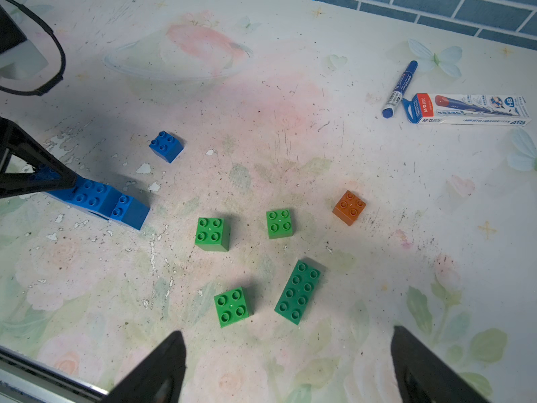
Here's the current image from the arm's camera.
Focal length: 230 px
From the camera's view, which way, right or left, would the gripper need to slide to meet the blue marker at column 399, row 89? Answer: Right
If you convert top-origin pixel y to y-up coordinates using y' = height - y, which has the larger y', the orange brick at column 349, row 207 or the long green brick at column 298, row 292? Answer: The orange brick
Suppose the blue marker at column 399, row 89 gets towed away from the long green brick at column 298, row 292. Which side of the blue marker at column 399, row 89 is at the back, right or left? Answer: Left
